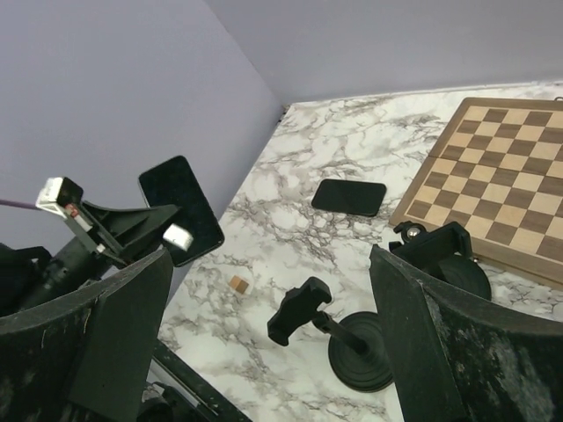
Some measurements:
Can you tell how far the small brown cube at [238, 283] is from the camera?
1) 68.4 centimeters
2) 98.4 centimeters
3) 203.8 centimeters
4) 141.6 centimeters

1)

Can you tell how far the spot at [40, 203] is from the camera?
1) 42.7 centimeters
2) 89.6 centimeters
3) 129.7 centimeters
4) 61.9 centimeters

1)

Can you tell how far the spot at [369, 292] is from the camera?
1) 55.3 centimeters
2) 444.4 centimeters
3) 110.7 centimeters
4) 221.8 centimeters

1)

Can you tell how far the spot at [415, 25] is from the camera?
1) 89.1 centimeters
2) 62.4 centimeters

2)

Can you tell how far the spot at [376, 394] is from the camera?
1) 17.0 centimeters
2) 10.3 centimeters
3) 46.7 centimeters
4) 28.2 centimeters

3)

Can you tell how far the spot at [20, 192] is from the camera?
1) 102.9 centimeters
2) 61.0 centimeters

2)

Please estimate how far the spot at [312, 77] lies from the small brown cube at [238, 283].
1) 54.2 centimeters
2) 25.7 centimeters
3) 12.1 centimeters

1)

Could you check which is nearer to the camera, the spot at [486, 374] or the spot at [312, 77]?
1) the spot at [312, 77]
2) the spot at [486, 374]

2)

